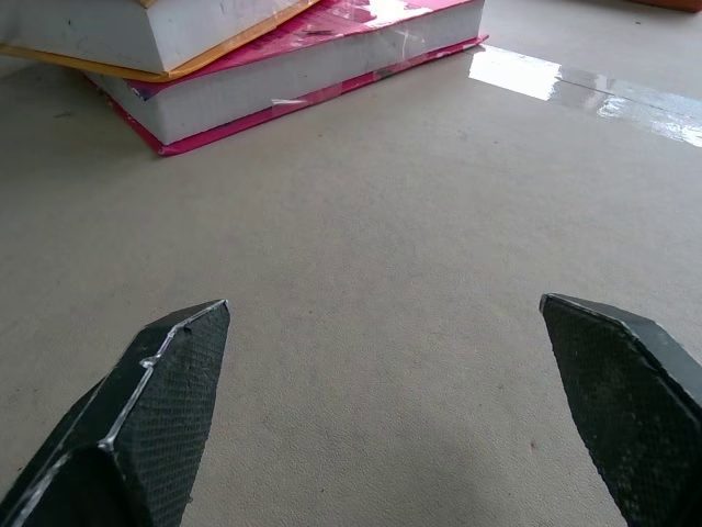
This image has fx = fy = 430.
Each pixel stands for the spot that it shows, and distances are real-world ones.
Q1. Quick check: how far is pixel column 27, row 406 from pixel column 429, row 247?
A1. 134 mm

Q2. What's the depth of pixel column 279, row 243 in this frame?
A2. 165 mm

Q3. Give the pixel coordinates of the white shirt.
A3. can't see any white shirt

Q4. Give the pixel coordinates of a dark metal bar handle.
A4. not found

